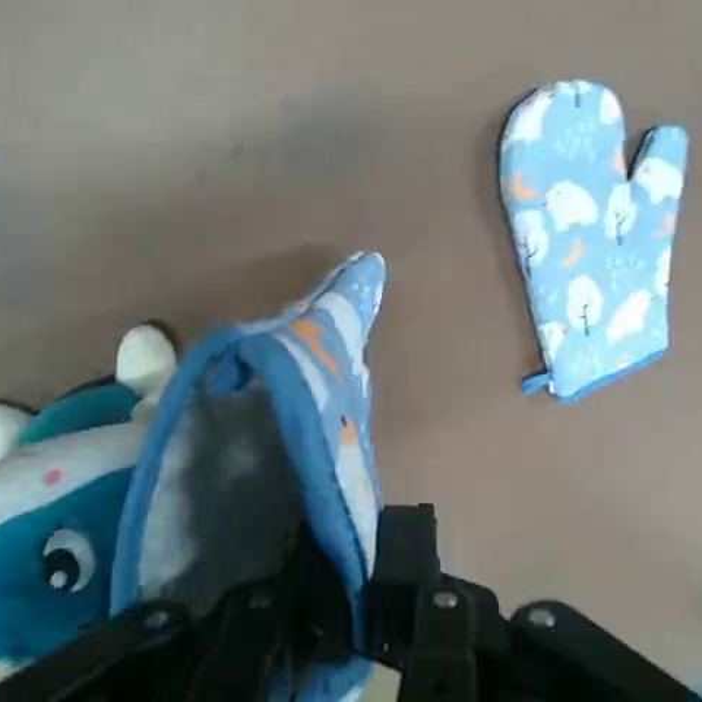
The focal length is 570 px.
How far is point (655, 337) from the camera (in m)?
0.525
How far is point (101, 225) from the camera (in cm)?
34.1
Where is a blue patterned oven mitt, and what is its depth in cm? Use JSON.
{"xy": [591, 227], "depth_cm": 45.1}
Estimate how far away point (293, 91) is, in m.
0.352
